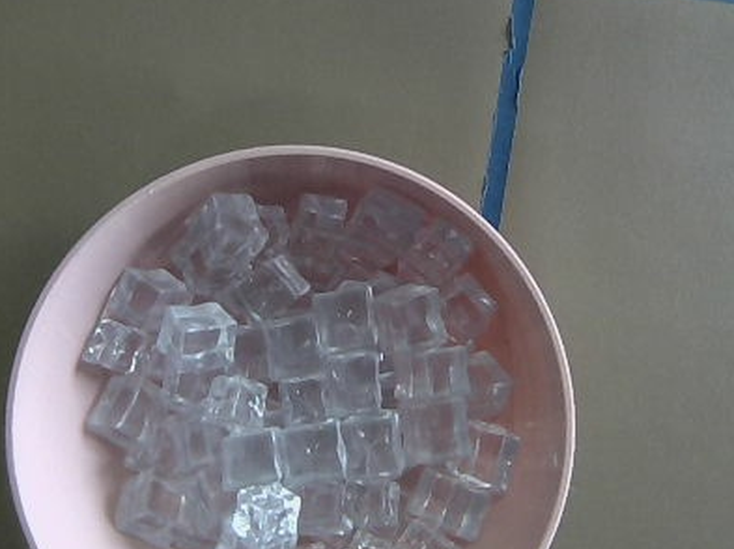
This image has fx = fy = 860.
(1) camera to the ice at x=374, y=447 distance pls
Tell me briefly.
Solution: About 0.342 metres.
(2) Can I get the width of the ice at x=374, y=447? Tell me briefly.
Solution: I'd put it at 0.023 metres.
